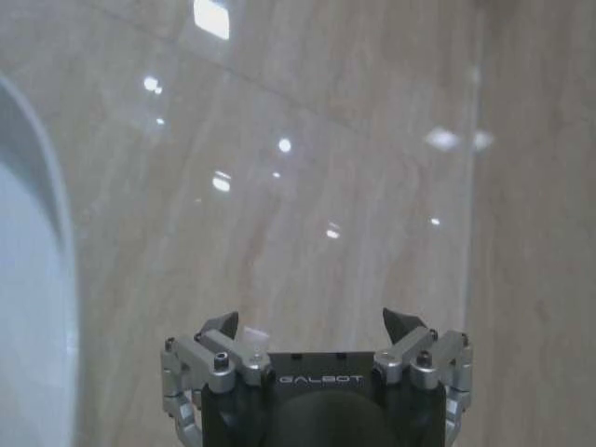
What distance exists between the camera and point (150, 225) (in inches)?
13.53

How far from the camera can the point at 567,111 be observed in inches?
12.93

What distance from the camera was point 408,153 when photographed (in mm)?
437

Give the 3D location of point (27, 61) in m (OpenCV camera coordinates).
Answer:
(-0.330, -0.147, 0.360)

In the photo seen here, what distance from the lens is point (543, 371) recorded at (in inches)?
11.14

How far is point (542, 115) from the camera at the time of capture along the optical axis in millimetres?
359

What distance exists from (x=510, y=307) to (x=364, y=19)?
1.237ft

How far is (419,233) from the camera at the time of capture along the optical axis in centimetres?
40.5

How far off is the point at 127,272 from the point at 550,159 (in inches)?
19.03

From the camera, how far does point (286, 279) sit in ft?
1.171

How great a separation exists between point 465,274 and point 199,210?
0.351 m

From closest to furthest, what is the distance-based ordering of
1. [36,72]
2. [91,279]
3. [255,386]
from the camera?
1. [255,386]
2. [91,279]
3. [36,72]

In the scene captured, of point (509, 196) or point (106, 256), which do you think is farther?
point (509, 196)

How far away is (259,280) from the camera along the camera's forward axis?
0.351 meters

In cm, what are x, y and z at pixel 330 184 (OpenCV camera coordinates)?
(4.0, -3.9, 39.9)

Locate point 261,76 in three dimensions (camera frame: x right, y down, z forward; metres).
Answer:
(-0.054, -0.155, 0.419)

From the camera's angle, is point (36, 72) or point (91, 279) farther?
point (36, 72)

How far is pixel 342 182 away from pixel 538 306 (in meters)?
0.240

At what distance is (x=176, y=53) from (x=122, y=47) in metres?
0.067

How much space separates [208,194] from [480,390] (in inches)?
14.65

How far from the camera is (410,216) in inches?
16.11

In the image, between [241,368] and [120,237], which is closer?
[241,368]

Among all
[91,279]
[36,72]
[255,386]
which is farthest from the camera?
[36,72]
